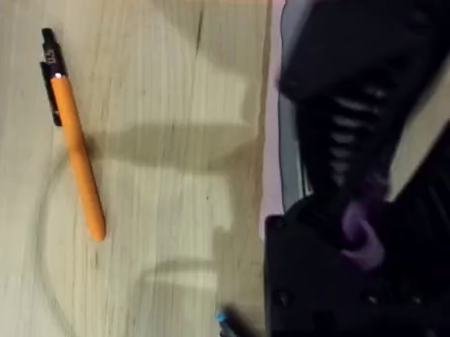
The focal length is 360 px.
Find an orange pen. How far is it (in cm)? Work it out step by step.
Position in the image: (75, 147)
Edge pixels: (42, 28), (98, 240)
Span in pixels = √((98 − 42)² + (240 − 28)²) = 219 px
Actual span ≈ 14.6 cm
Depth = focal length × actual span ÷ span in pixels = 360 × 14.6 ÷ 219 = 24.0 cm
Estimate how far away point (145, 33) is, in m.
0.25
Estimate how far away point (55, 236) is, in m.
0.25
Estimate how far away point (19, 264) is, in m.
0.24
